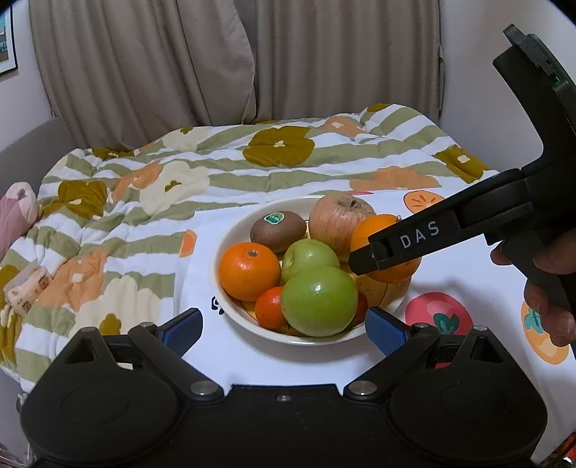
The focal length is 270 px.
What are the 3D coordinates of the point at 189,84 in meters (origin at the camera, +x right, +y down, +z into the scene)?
(-0.438, -0.768, 1.021)

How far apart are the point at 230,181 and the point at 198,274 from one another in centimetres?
55.4

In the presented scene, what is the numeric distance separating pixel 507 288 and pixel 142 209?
35.34 inches

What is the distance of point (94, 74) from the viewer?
88.9 centimetres

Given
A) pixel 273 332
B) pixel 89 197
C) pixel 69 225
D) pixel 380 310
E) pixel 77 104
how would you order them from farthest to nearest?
pixel 77 104, pixel 89 197, pixel 69 225, pixel 273 332, pixel 380 310

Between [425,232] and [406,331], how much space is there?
0.140 ft

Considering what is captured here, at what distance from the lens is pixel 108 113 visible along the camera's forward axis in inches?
41.91

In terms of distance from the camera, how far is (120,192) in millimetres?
831

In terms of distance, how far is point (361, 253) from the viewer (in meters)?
0.172

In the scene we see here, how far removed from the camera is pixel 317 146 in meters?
0.846

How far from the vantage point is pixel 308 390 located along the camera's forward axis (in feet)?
0.203

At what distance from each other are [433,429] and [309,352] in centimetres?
18.3

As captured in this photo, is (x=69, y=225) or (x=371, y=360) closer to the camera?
(x=371, y=360)

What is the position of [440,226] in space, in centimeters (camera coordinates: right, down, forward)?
(6.5, -1.0, 9.8)

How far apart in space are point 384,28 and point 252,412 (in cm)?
152.7

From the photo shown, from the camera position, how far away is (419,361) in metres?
0.074

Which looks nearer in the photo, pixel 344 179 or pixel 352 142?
pixel 344 179

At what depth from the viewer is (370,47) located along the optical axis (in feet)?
3.314

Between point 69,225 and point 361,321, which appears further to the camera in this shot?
point 69,225

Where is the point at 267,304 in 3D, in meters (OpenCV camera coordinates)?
(-0.013, 0.044, 0.214)

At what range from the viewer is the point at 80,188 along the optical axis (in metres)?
0.803

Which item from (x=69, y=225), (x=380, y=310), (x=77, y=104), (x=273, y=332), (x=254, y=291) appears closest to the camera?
(x=380, y=310)

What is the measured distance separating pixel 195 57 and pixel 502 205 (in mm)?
1269
